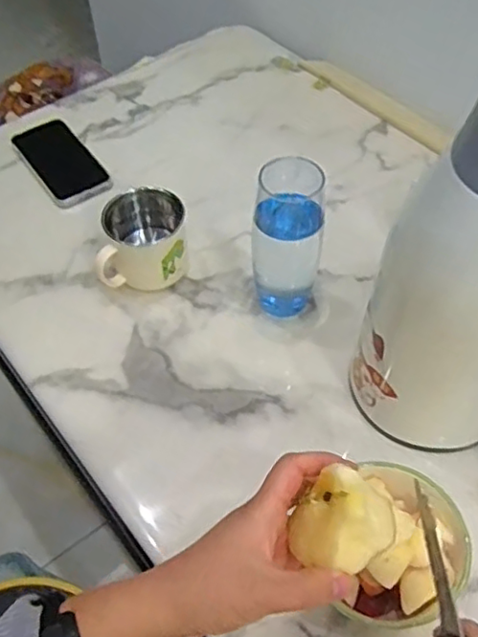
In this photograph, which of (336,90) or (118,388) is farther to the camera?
(336,90)

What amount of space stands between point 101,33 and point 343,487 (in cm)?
138.9

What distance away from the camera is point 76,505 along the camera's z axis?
961mm

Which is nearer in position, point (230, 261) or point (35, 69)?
point (230, 261)

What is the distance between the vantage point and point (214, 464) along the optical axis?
53.9cm

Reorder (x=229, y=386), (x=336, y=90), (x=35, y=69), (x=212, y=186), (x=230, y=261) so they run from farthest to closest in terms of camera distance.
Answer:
(x=35, y=69)
(x=336, y=90)
(x=212, y=186)
(x=230, y=261)
(x=229, y=386)

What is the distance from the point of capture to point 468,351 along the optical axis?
439mm

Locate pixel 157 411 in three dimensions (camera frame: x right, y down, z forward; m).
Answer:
(-0.076, 0.087, 0.566)

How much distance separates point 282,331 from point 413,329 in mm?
185

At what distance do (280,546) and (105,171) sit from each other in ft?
1.76

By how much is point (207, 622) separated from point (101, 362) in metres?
0.33

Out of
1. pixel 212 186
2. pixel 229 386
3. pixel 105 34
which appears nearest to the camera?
pixel 229 386

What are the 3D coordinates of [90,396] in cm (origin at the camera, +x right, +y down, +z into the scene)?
(-14.2, 7.5, 57.9)

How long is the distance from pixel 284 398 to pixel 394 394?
0.361 ft

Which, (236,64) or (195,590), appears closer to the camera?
(195,590)

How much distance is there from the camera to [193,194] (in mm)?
742

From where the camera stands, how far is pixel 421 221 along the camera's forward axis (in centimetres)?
41.3

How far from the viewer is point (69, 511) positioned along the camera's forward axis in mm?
958

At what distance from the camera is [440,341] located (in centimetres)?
44.6

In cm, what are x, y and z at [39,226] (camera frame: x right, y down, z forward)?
(-23.1, -10.6, 71.6)

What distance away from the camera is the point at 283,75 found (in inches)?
35.21

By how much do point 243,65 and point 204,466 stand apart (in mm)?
625

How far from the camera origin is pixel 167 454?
0.54 metres
